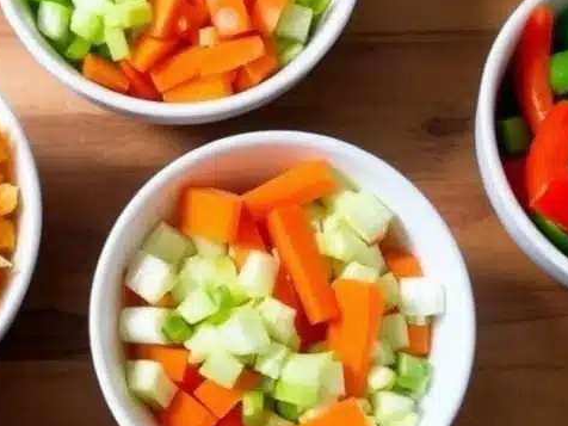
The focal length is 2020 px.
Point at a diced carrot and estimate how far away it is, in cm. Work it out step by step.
Location: (302, 260)
Opposite edges: (279, 205), (326, 319)
Size in the image = √((326 - 279)² + (319 - 205)²) = 123 px
Actual size ≈ 4.5 cm
Distance from the camera = focal length × actual size / size in the image = 2020 × 4.5 / 123 = 73.9 cm
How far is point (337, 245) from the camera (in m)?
0.75
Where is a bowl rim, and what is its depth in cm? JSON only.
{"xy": [111, 364], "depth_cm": 72.7}
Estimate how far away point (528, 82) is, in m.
0.78
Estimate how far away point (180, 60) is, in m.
0.78
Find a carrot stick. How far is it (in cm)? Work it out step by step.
Location: (355, 329)
Opposite edges: (352, 396), (359, 281)
Size in the image = √((359 - 352)² + (396 - 281)²) = 115 px
Actual size ≈ 4.2 cm
Distance from the camera = focal length × actual size / size in the image = 2020 × 4.2 / 115 = 73.8 cm
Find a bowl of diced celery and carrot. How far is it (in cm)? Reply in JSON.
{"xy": [281, 323], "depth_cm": 73.6}
